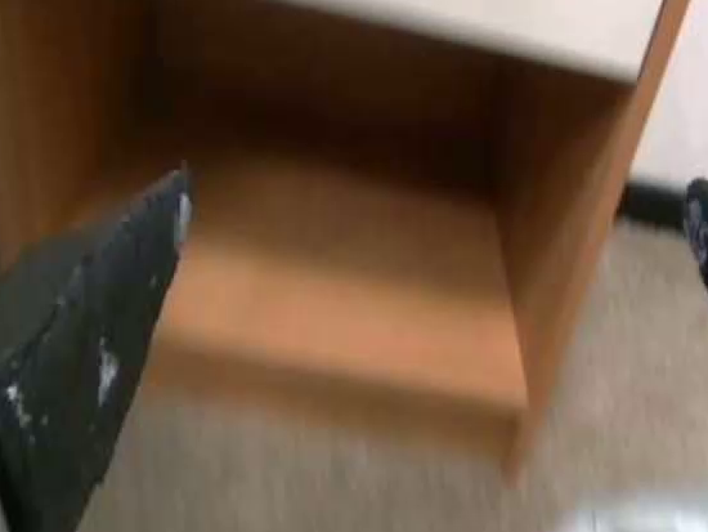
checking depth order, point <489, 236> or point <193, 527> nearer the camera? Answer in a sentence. Between point <489, 236> and point <193, 527>, the lens is nearest to point <193, 527>.
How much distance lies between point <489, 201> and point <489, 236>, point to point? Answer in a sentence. The distance of point <489, 201> from point <489, 236> is about 1.7in.
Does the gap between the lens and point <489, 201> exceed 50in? no
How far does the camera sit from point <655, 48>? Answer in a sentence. In this image, the depth of point <655, 48> is roughly 12.9in.
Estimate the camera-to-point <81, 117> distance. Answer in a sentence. The z-distance from the camera to point <81, 117> is 19.4in.
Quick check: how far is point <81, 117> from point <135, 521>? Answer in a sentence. A straight line from point <81, 117> to point <135, 521> would be 9.1in long.
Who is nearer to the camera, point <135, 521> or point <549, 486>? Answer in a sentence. Weighing point <135, 521> against point <549, 486> for camera distance, the nearer is point <135, 521>.
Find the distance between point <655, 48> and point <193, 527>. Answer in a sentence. The straight-line distance between point <655, 48> and point <193, 527> is 14.2in.
